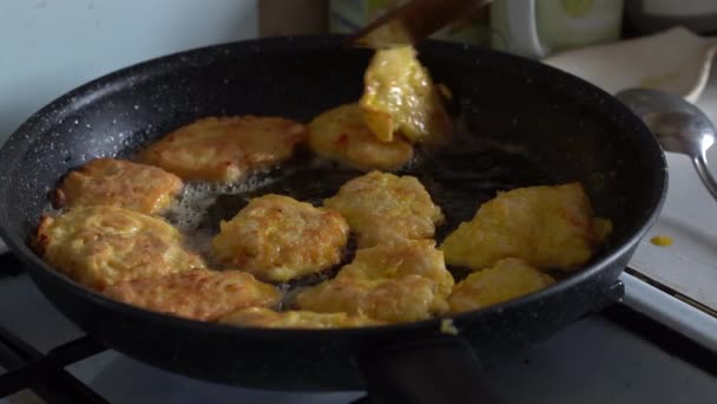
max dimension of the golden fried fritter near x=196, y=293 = 7.4 cm.
